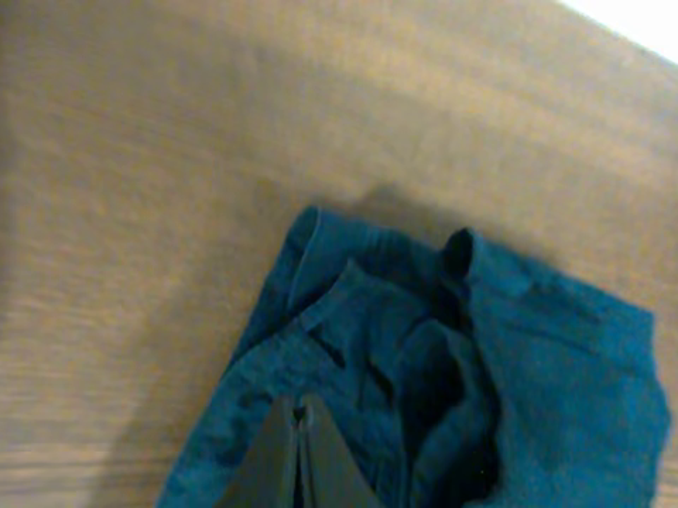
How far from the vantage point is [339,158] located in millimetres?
300

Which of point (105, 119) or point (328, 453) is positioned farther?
point (105, 119)

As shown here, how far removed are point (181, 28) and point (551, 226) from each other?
1.018 feet

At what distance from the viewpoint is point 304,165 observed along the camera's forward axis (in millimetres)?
288

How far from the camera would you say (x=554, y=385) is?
273mm

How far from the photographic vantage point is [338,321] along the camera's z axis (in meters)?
0.264

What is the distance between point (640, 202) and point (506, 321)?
0.252 metres

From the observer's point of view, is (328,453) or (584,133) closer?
(328,453)

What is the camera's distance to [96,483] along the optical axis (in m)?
0.213

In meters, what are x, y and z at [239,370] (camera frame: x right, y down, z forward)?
(-0.052, 0.060, 0.233)

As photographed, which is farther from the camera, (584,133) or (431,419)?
(584,133)

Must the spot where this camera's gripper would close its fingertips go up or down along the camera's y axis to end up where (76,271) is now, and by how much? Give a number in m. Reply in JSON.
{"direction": "up", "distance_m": 0.025}

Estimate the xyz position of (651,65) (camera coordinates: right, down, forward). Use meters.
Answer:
(0.312, -0.189, 0.481)

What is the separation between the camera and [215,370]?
0.246m

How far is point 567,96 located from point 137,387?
0.410 metres

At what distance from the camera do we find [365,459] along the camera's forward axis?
0.850 ft

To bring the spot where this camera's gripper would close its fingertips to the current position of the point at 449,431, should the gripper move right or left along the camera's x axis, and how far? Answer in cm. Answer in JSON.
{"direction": "right", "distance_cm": 6.9}

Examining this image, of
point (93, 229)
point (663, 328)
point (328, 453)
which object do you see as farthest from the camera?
point (663, 328)

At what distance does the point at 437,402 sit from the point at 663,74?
1.436 ft

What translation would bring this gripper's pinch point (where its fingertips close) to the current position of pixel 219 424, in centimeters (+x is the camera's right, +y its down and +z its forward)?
(-5.2, 5.1, 13.0)

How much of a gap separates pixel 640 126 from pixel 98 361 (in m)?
0.505

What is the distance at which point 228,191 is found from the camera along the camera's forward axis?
0.862 feet

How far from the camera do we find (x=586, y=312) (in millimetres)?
312

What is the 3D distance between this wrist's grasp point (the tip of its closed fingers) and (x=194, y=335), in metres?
0.165

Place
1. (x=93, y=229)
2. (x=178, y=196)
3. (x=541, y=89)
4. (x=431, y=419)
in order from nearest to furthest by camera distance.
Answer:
1. (x=93, y=229)
2. (x=178, y=196)
3. (x=431, y=419)
4. (x=541, y=89)

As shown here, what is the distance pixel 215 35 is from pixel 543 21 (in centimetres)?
29.8

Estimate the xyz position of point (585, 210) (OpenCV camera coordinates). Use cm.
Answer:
(20.9, -3.7, 40.5)
